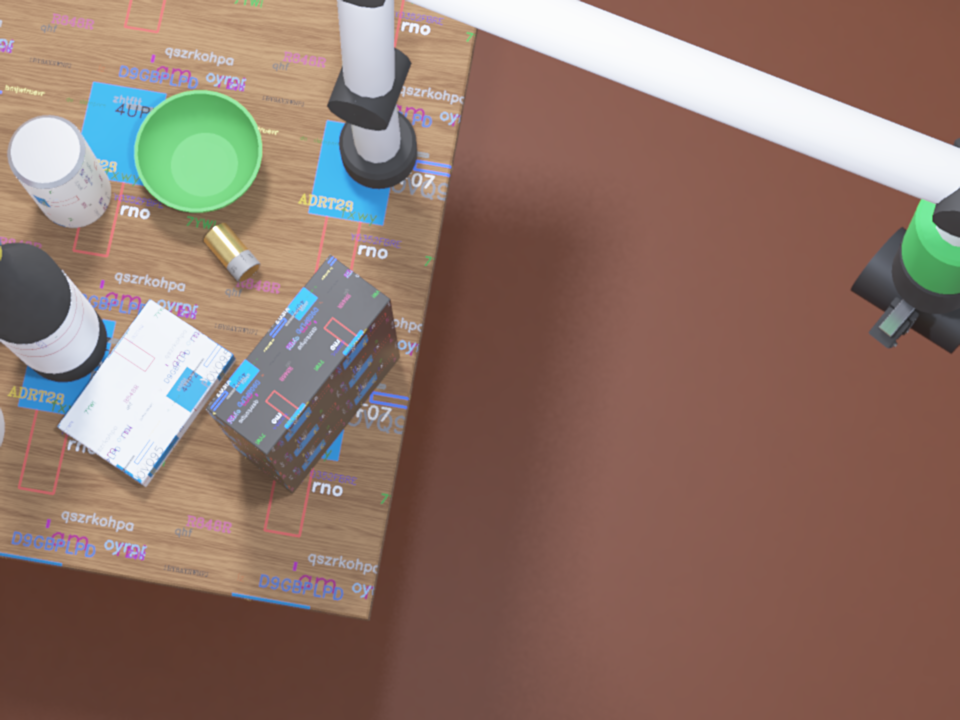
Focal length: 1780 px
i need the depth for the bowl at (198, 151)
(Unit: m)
Somewhere near 1.64 m.
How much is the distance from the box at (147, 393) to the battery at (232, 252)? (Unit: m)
0.15 m
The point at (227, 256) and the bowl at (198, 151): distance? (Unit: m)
~0.11 m
